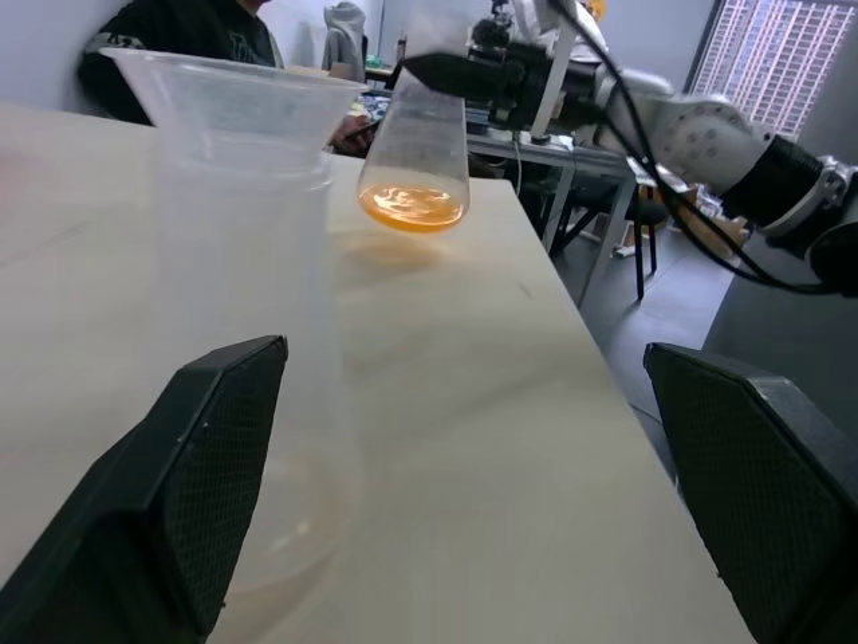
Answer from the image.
Q1. teleop here, will the orange liquid at (406, 208) fit between the pads at 80 mm open?
A1. Yes.

Q2. how long is the thing, the orange liquid at (406, 208)
[millimeters]
A2. About 85 mm.

